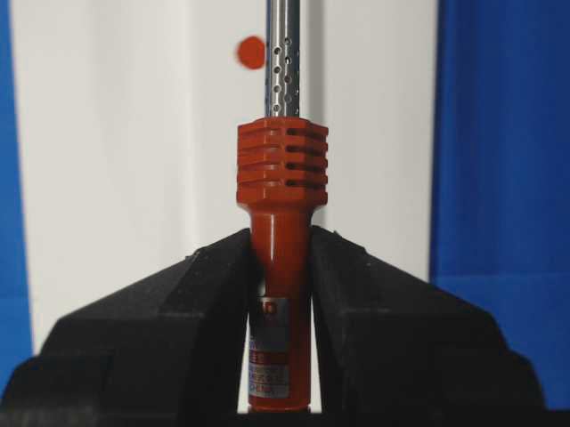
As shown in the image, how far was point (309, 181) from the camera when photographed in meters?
0.147

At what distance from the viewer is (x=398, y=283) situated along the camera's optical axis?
0.101m

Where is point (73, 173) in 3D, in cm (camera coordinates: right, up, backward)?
(-11.3, 2.7, -31.4)

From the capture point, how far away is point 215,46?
1.006 ft

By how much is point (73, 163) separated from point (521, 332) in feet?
0.929

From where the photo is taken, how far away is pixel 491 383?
71 mm

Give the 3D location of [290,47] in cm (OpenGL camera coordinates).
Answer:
(0.2, 4.6, -15.2)

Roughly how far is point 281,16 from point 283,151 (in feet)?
0.122

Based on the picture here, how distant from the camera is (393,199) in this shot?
0.334 metres

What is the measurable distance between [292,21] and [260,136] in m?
0.033

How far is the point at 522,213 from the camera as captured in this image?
1.140ft

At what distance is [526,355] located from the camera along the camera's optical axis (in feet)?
1.185

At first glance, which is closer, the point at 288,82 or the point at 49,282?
the point at 288,82

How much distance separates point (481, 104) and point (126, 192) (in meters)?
0.209

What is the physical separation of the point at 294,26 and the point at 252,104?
16.0 cm

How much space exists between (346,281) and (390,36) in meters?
0.254

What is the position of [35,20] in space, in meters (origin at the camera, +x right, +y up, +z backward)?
(-0.128, 0.105, -0.300)

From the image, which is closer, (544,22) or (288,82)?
(288,82)

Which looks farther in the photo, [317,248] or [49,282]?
[49,282]

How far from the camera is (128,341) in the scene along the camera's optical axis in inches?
3.03

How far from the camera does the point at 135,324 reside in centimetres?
8.0
